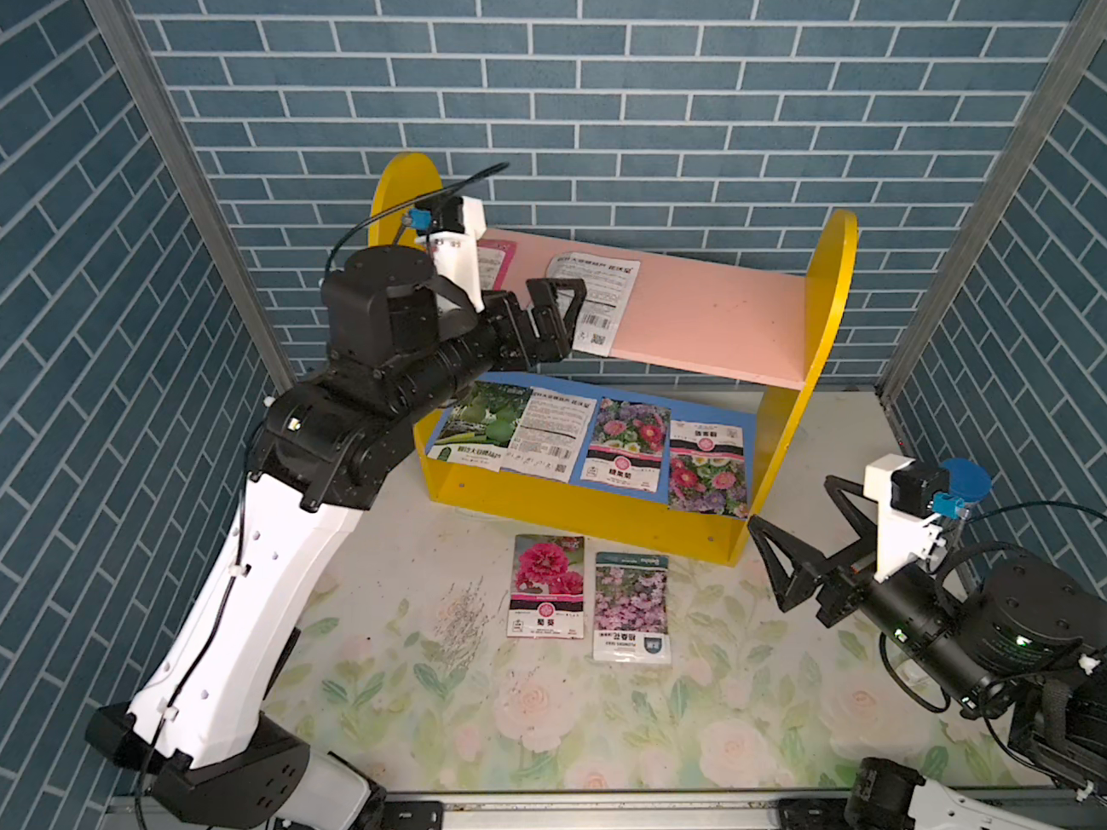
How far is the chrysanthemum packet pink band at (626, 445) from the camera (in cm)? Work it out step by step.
Edges: (587, 437), (666, 453)
Physical size ≈ 12.3 cm
Size in pixels = √((666 - 587)² + (453 - 437)²) = 81 px
Focal length ≈ 630 px
Depth = focal length · physical size / size in pixels = 630 · 12.3 / 81 = 95.7 cm
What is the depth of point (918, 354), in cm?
118.5
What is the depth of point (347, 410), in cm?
41.0
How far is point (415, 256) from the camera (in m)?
0.420
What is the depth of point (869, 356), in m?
1.223
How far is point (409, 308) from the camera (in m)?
0.400
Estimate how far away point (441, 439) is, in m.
0.966
